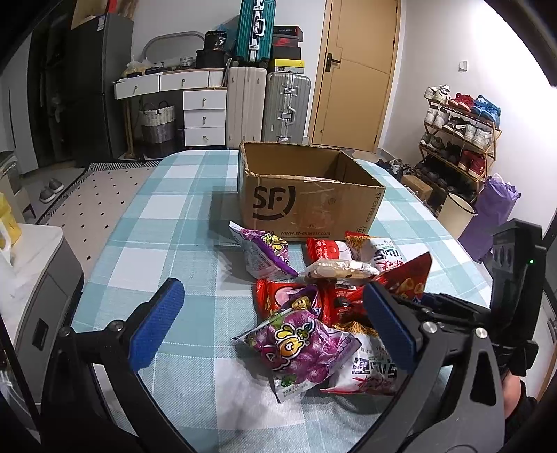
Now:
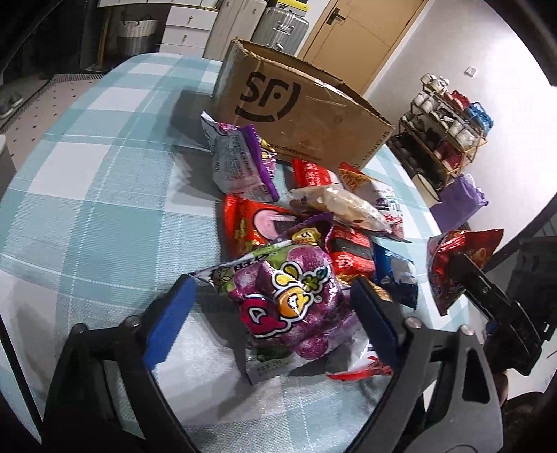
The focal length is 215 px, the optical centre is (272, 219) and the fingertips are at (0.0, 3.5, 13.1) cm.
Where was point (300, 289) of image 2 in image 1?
[295, 338]
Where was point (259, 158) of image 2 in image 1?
[272, 254]
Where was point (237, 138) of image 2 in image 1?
[253, 246]
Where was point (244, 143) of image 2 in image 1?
[258, 248]
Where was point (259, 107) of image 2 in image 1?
[269, 210]
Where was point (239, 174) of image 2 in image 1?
[261, 266]
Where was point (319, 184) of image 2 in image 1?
[325, 256]
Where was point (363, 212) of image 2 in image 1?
[350, 270]
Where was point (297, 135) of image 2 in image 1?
[304, 222]
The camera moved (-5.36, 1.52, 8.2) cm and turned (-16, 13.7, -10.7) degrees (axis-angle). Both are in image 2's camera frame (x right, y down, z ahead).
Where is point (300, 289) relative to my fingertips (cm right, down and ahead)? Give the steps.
Match in image 1: (295, 338)
Lens distortion: large, but it has little effect on this depth
Corrected for the turn = (295, 338) rotated by (16, -13.7, 10.7) degrees = (228, 267)
Shift in x = 228 - 300 = -72 px
Pixels from centre = 228 - 272 = -44 px
Depth = (focal length * move right - pixels from centre * move ahead) / shift = (215 * (-5.36) - (-44) * 8.2) / (-72) = (-1152.4 - (-360.8)) / (-72) = -791.6 / (-72) = 11.0 cm
Right of the camera = (x - centre x) * depth / focal length = (300 - 272) * 11.0 / 215 = 1.4 cm
Down from the camera = (y - centre y) * depth / focal length = (289 - 219) * 11.0 / 215 = 3.6 cm
Offset = (right, down, depth) - fingertips = (1.4, 3.6, 11.0) - (0.0, 3.5, 13.1) = (1.4, 0.1, -2.1) cm
Between the fingers? yes
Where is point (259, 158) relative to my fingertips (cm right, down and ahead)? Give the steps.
Match in image 1: (272, 254)
Lens distortion: small
Corrected for the turn = (272, 254) rotated by (16, -13.7, 10.7) degrees = (219, 188)
Shift in x = 219 - 259 = -40 px
Pixels from centre = 219 - 272 = -53 px
Depth = (focal length * move right - pixels from centre * move ahead) / shift = (215 * (-5.36) - (-53) * 8.2) / (-40) = (-1152.4 - (-434.6)) / (-40) = -717.8 / (-40) = 17.9 cm
Right of the camera ≈ -1.1 cm
Down from the camera ≈ -5.3 cm
Offset = (right, down, depth) - fingertips = (-1.1, -5.3, 17.9) - (0.0, 3.5, 13.1) = (-1.1, -8.8, 4.8) cm
Between the fingers? no
